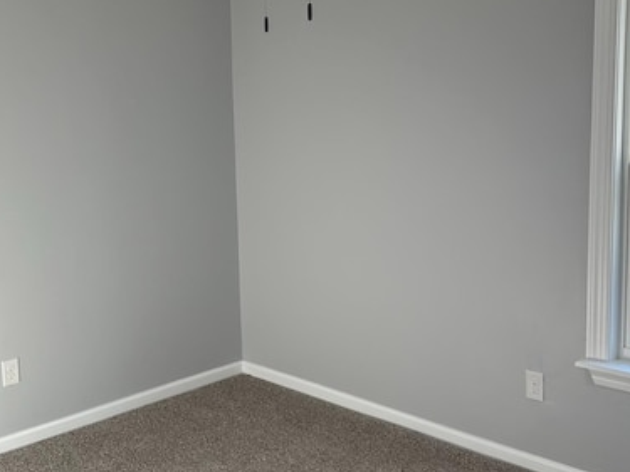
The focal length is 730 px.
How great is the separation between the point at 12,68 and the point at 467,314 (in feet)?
7.57

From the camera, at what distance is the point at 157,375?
3923mm

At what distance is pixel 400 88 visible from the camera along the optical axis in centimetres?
339

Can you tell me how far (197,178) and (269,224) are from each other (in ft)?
1.56

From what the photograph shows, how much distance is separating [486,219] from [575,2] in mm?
921

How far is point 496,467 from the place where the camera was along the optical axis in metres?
3.21

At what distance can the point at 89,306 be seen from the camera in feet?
11.7

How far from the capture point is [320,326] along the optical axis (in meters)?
3.94

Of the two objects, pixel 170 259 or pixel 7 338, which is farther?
pixel 170 259

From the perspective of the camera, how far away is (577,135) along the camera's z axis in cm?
289

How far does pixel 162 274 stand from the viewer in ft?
12.8

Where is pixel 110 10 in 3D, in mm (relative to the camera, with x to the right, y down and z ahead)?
(-1002, -1101, 3478)

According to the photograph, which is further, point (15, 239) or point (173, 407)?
point (173, 407)

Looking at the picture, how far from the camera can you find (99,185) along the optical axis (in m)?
3.54

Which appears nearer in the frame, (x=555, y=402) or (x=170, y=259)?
(x=555, y=402)

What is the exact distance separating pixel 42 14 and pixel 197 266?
1565 mm

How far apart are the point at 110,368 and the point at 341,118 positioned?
5.69 ft

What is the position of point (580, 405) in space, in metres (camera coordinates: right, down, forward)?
(1.05, 0.67, 3.04)

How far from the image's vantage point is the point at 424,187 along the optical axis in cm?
338

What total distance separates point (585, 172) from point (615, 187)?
0.40 feet

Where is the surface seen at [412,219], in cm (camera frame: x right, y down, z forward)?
(45, -8, 345)
